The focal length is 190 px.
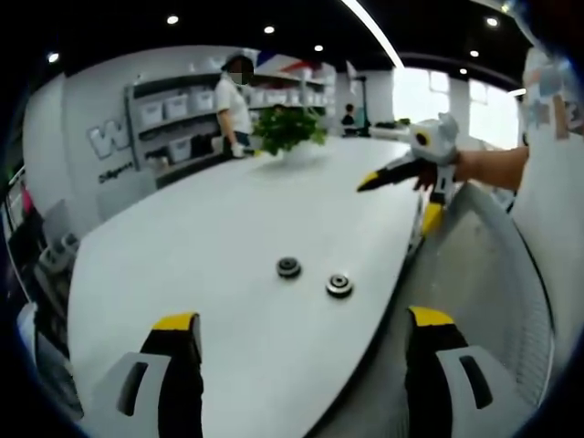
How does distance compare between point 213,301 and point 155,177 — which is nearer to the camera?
point 213,301

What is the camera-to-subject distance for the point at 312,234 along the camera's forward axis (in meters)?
0.434

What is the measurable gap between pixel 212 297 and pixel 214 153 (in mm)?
2321

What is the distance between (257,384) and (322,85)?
4643 mm

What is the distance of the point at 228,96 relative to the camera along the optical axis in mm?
1161

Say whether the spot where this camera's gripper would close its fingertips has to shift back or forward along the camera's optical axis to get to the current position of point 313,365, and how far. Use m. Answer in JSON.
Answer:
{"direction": "forward", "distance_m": 0.081}

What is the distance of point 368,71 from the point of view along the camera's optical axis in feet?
11.907

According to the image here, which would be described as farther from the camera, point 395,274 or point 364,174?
point 364,174

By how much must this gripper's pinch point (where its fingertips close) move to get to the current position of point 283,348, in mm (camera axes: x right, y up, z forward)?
(-23, -106, 105)

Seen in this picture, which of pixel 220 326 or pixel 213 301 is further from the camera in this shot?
pixel 213 301

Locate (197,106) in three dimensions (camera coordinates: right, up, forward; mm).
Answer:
(-1139, 1341, 1685)

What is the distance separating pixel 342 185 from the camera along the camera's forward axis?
0.667 m

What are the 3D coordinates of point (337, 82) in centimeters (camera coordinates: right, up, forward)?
(101.4, 367.1, 396.4)

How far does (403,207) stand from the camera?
50.2 cm

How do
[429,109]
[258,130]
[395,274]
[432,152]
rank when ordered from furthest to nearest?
1. [429,109]
2. [258,130]
3. [395,274]
4. [432,152]

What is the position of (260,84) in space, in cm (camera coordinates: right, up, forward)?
(-62.3, 233.3, 257.4)

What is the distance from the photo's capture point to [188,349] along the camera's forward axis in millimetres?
64

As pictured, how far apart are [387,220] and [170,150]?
2.447 metres

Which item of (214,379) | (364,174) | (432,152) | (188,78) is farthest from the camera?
(188,78)

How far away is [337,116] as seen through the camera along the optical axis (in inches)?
172.73

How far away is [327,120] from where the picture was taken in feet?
12.565

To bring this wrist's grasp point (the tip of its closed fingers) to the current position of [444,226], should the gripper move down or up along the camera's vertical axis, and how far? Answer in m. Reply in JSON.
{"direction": "up", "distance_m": 0.055}

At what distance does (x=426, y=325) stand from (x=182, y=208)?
768 mm

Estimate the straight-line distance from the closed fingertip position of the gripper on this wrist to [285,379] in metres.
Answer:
0.148

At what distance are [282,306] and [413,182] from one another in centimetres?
69.6

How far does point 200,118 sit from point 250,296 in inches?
110.87

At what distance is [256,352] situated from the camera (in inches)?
8.48
